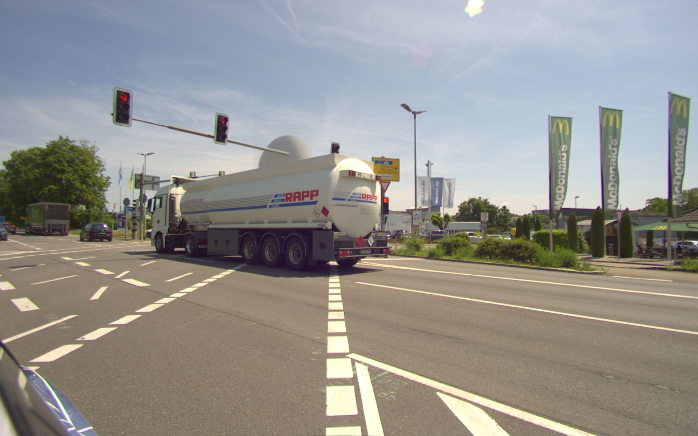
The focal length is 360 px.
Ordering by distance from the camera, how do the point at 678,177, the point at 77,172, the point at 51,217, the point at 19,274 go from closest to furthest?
the point at 19,274 → the point at 678,177 → the point at 51,217 → the point at 77,172

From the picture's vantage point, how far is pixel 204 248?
49.9ft

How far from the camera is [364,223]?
9906 millimetres

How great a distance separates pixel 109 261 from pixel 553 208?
85.0 feet

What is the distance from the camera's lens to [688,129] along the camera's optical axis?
2018 cm

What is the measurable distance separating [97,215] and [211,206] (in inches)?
2641

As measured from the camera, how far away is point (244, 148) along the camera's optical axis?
703 inches

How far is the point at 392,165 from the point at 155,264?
10.5m

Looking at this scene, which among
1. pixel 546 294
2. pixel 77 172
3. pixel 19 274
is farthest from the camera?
pixel 77 172

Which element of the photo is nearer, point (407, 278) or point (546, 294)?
point (546, 294)

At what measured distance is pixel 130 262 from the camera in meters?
15.8

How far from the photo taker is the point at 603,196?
875 inches

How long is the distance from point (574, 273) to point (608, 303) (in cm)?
581

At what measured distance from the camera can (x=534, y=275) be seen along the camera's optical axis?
1303 cm

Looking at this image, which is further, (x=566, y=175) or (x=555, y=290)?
(x=566, y=175)

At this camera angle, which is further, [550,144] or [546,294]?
[550,144]

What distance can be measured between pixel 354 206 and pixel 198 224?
9.89 m

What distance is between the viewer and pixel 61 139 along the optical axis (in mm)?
70843

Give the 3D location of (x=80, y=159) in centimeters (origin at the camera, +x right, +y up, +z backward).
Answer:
(-5367, 1133, -7396)

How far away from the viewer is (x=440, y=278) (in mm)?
11265

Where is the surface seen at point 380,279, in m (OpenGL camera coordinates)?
(1.09, -1.79, -10.62)

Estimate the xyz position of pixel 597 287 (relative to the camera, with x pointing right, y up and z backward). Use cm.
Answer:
(687, -187, -981)

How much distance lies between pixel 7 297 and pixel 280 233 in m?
6.60
